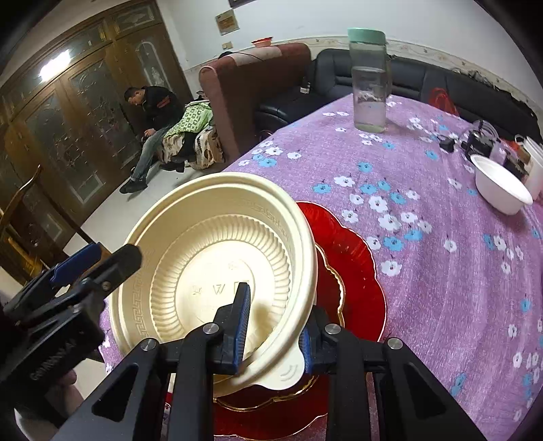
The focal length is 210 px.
(1) Which is at a greater distance from the camera, pixel (218, 102) or the cream bowl at (217, 258)?
Solution: pixel (218, 102)
(2) How far from the camera would you say pixel (96, 230) is, in centimetres?
Solution: 176.8 cm
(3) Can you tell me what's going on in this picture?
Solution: A black gripper is tilting a cream bowl over a red dish beside a purple flowered tablecloth, with a sofa and a seated person in the background.
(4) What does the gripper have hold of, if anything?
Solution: A cream bowl.
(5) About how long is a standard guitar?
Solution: A standard full-size guitar is about one metre long.
